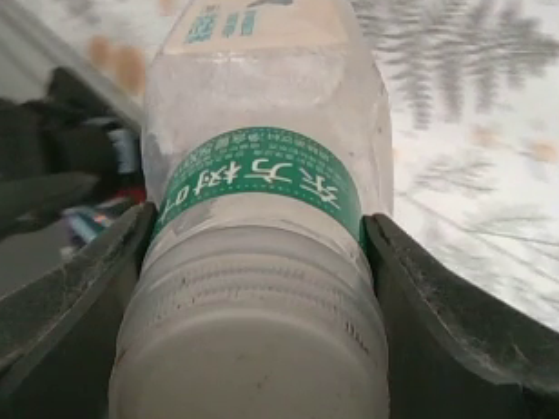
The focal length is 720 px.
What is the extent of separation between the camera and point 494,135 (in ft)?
1.213

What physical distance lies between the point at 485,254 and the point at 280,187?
28.4 cm

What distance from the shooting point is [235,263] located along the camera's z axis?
10.6cm

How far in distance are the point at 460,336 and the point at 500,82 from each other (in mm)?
305

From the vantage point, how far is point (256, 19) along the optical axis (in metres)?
0.181

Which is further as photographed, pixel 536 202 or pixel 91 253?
pixel 536 202

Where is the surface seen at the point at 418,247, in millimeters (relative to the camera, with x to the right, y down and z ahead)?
(23, 6, 119)

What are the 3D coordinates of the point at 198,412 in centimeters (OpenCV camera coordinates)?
(-1.1, 2.8, 10.3)

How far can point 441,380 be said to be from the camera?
0.080m

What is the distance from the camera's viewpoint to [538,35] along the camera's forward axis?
0.346 metres

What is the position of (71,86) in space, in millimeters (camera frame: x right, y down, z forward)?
(-165, -98, 555)

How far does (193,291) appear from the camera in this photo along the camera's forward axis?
0.103 metres

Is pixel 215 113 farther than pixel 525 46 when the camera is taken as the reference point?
No

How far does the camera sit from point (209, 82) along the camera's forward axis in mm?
165

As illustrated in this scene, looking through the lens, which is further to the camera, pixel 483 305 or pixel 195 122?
pixel 195 122

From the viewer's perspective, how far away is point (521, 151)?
1.189ft

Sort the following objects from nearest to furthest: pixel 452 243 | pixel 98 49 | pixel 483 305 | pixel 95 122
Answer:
pixel 483 305 → pixel 452 243 → pixel 95 122 → pixel 98 49

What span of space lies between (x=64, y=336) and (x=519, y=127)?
0.319 metres

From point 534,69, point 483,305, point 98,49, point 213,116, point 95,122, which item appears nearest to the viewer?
point 483,305

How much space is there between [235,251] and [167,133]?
67 mm

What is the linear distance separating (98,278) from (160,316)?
0.41 inches

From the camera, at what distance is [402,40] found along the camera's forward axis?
0.394m
